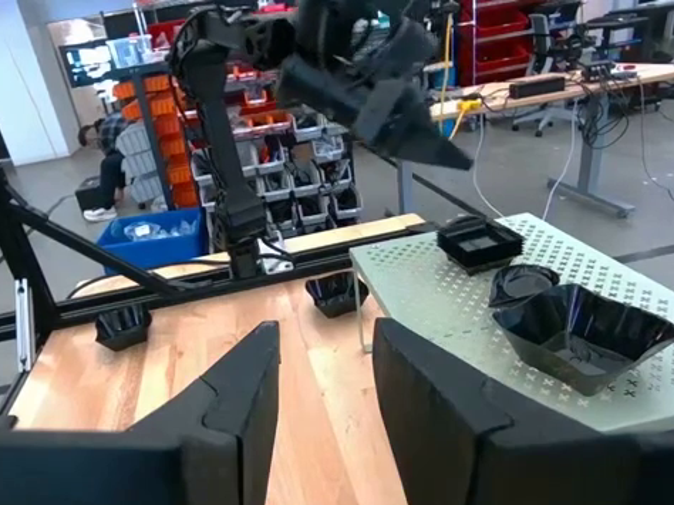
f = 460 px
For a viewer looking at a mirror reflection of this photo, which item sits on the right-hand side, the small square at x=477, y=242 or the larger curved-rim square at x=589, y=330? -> the small square
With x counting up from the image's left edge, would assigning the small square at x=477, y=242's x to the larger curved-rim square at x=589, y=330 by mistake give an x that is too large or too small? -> too small
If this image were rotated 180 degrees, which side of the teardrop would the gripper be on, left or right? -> right
